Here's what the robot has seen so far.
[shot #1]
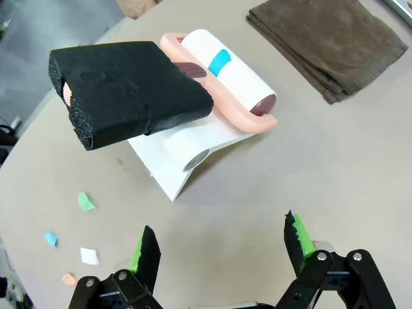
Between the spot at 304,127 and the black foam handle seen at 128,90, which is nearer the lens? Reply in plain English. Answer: Looks like the black foam handle seen at 128,90.
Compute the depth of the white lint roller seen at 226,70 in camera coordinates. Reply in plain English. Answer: Approximately 18.8 cm.
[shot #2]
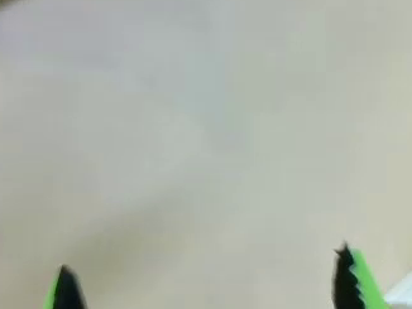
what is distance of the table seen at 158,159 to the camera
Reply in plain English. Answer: The depth is 29.7 cm.
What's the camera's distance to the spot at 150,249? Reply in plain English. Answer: Roughly 30.2 cm from the viewpoint.
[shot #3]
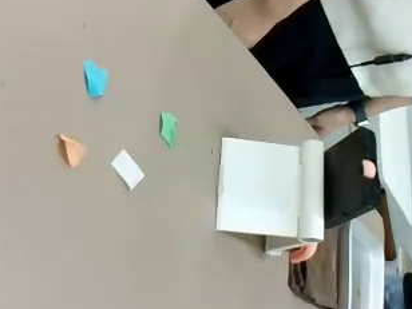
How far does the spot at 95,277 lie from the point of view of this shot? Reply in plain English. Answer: Depth: 33.3 cm.
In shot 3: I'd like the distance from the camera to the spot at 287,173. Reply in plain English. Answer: It's about 51.0 cm away.
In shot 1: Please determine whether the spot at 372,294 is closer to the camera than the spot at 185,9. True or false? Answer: true
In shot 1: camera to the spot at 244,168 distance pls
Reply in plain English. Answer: It's about 23.6 cm away.
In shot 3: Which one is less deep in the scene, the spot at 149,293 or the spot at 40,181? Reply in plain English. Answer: Pretty sure it's the spot at 40,181.
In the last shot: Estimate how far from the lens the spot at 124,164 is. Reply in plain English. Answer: I'd say 37.9 cm.
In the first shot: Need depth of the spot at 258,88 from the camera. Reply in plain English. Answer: 18.3 cm or so.
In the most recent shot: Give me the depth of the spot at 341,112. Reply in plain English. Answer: I'd say 100.8 cm.
